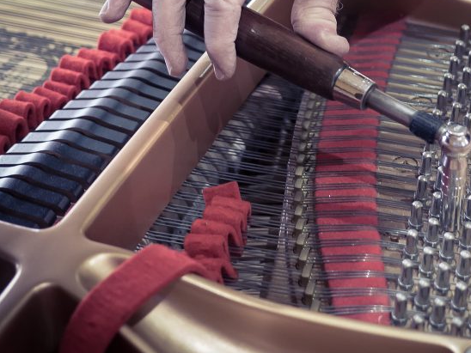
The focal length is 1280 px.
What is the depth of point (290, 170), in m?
0.957
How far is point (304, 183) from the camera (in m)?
0.942
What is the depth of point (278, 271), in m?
0.868
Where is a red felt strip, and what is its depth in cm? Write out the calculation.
Position in the image: (354, 183)
Endpoints: (345, 315), (364, 25)
Apparent size = √((364 - 345)² + (315 - 25)²) = 291 px
Real size ≈ 21.1 cm
Distance from the camera = focal length × real size / apparent size = 1280 × 21.1 / 291 = 92.8 cm
